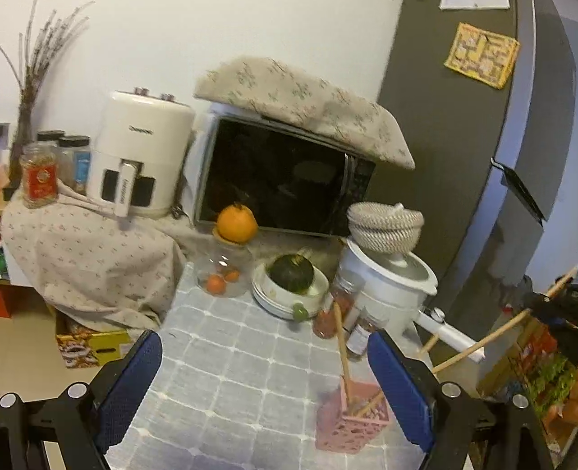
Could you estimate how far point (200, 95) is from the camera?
About 17.3 inches.

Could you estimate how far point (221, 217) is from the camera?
About 21.7 inches.

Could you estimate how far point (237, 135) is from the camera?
About 22.1 inches.

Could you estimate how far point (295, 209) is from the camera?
About 27.6 inches.

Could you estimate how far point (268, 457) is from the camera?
About 11.3 inches.

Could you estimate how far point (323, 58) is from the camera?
About 34.1 inches.

